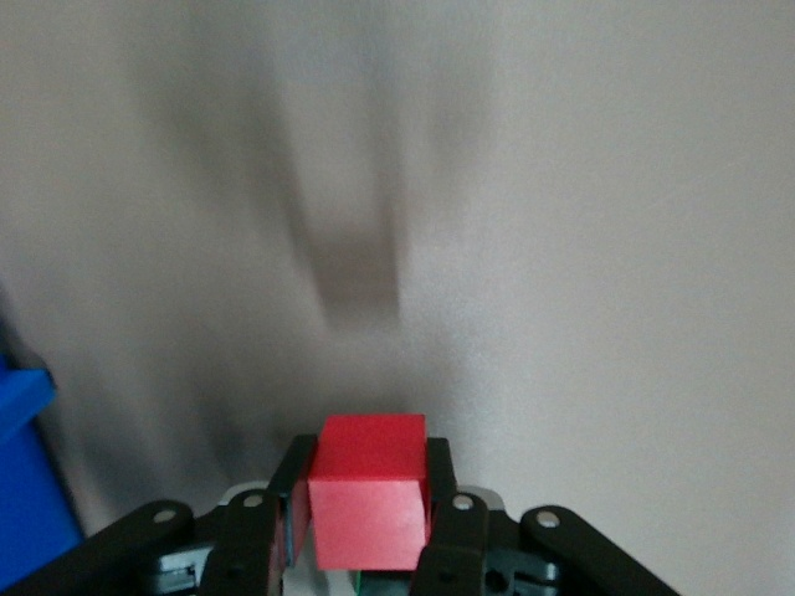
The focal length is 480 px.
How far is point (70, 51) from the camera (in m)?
0.18
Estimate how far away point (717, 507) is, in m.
0.27
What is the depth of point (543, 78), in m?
0.19
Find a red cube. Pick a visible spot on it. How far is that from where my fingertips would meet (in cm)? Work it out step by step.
Where the fingertips would meet: at (371, 485), depth ≈ 16.4 cm
Red cube: at (367, 492), depth ≈ 13.6 cm
Ahead = object depth − fingertip depth = 13.6 − 16.4 = -2.8 cm
Right of the fingertips ≈ 0.1 cm
Down from the fingertips ≈ -0.9 cm
Total distance = √(ahead² + right² + down²) = √((-2.8)² + 0.1² + (-0.9)²) = 2.9 cm
